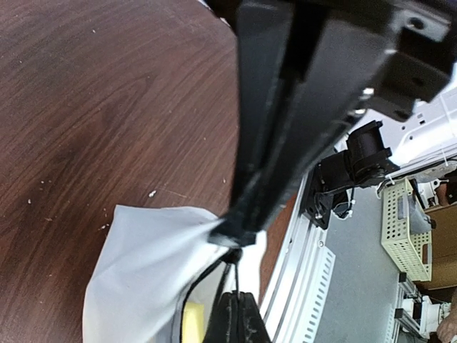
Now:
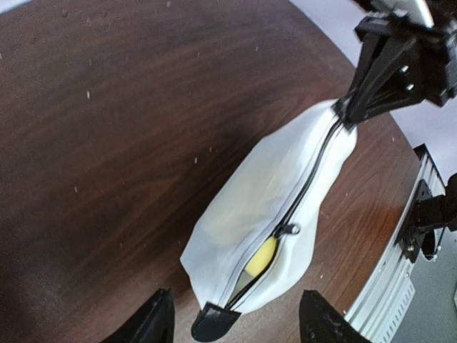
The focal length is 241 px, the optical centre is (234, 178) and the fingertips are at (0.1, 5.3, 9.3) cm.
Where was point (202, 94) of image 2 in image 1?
[26, 112]
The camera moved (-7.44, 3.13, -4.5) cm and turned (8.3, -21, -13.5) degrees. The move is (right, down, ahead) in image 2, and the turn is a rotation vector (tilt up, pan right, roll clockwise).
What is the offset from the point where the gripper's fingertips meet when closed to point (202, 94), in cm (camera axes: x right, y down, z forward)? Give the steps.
Same point in image 1: (26, 112)
Lens distortion: too large to triangulate
Depth ≈ 28.8 cm
Right of the camera ≈ -4.1 cm
Down from the camera ≈ -10.5 cm
From the fingertips = (right, down, depth) - fingertips = (-4.1, -10.5, 28.8) - (0.1, 5.3, 9.3) = (-4.2, -15.8, 19.5) cm
Between the fingers? no
